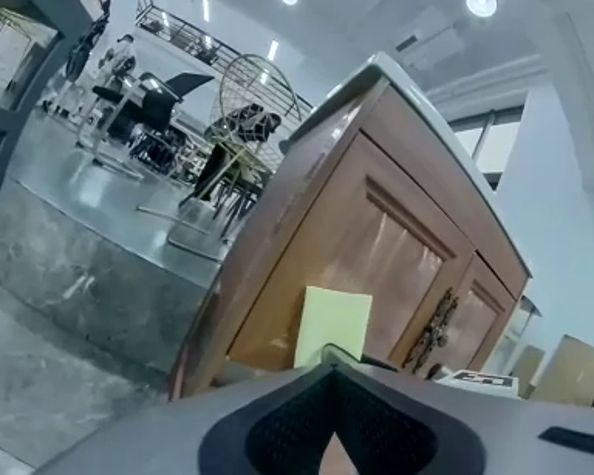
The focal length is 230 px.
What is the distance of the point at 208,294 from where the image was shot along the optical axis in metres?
0.535

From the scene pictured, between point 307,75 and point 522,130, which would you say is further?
point 307,75

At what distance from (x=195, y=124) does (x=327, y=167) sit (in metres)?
5.855

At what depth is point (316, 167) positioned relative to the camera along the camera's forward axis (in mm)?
227

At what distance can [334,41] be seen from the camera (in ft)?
14.703

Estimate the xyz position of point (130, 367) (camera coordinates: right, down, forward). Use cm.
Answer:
(-45.7, 33.8, 51.8)

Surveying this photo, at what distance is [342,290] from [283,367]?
11.3cm

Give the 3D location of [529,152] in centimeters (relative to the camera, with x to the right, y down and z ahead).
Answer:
(310.3, -123.9, 218.5)

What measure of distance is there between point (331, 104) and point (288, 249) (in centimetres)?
24.5

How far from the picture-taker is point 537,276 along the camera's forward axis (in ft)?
5.367

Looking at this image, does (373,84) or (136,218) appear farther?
(136,218)

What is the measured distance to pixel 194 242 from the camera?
3.024 ft

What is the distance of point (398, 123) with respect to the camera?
23.7 cm

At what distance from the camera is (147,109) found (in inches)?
55.33

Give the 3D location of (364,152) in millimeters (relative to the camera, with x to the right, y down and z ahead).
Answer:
(70, -92, 235)

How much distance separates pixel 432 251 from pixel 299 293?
0.195 meters

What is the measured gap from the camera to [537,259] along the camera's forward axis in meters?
1.701

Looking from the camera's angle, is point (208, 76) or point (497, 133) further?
point (497, 133)

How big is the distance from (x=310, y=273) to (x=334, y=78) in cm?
686.7

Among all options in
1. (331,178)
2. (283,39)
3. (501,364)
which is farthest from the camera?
(283,39)

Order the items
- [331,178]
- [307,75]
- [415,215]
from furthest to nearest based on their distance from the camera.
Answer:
[307,75], [415,215], [331,178]

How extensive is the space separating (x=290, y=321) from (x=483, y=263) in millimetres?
339

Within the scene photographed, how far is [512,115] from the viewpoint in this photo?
9.735ft
